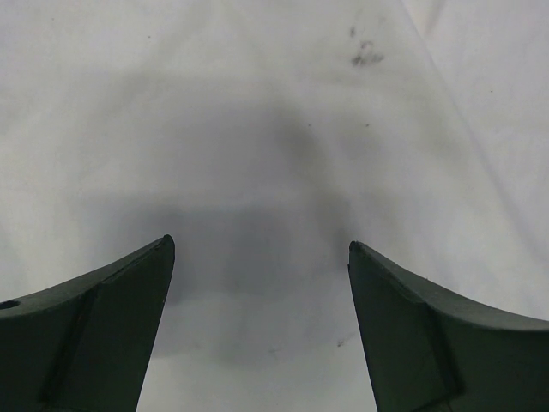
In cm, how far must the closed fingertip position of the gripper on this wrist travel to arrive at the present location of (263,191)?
3.2

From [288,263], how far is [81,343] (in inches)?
4.48

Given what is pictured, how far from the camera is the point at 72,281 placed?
9.5 centimetres

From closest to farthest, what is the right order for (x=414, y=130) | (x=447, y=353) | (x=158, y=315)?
(x=447, y=353)
(x=158, y=315)
(x=414, y=130)

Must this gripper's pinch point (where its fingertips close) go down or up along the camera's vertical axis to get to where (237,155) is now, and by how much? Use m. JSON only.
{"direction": "up", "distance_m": 0.043}

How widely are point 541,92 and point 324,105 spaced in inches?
5.69

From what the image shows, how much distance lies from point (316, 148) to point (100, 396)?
0.134 meters

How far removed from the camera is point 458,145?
7.65 inches

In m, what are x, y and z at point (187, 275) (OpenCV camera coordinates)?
(-0.042, 0.033, 0.166)

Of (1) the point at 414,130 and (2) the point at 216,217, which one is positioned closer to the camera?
(2) the point at 216,217

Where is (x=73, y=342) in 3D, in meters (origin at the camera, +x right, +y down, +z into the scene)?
(-0.046, 0.031, 0.076)

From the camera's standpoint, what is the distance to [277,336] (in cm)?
18.6

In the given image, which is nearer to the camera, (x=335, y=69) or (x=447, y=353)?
(x=447, y=353)

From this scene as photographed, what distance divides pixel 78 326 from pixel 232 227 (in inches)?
3.71

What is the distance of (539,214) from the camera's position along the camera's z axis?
22.2 centimetres

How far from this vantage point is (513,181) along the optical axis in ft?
0.692

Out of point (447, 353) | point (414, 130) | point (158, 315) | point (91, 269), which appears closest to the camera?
point (447, 353)

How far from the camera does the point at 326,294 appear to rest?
18.9 cm

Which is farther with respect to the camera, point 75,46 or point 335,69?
point 335,69

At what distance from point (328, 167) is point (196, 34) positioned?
8.8 cm

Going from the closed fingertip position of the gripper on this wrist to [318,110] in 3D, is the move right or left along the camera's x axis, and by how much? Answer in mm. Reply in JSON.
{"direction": "right", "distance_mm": 29}

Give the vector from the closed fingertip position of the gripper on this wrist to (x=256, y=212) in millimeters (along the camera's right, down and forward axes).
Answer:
(-2, -16, 20)

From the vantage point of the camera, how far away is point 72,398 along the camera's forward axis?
78 millimetres

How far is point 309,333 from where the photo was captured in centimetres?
19.1

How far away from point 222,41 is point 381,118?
89 millimetres

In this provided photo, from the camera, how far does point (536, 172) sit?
215mm

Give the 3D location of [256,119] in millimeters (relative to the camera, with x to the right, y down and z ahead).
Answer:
(-8, -42, 161)
